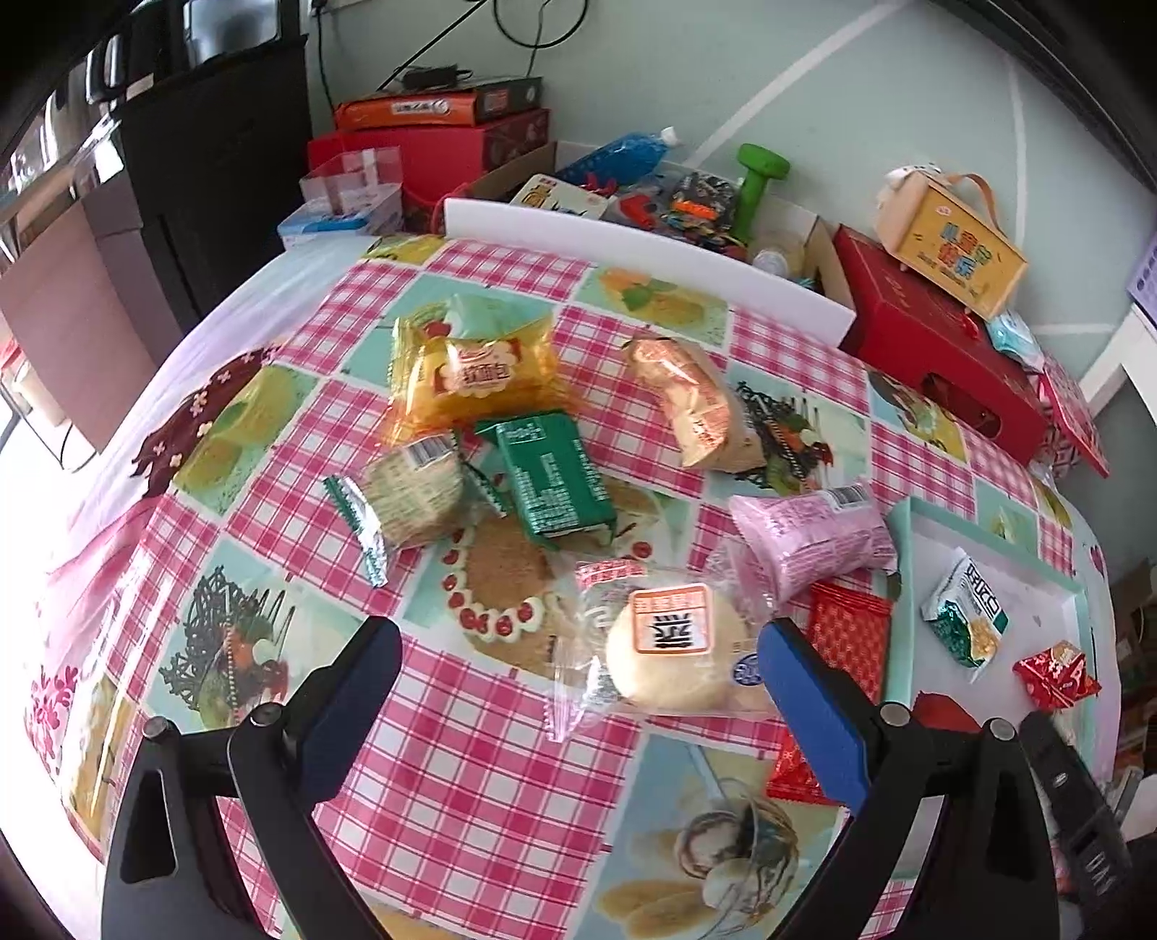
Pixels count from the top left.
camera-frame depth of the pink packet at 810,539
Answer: 19.7 cm
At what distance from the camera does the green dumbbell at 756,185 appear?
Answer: 44.7 cm
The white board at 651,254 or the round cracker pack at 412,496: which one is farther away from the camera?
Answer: The white board
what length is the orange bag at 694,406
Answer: 9.0 cm
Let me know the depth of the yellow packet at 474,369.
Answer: 21.5 cm
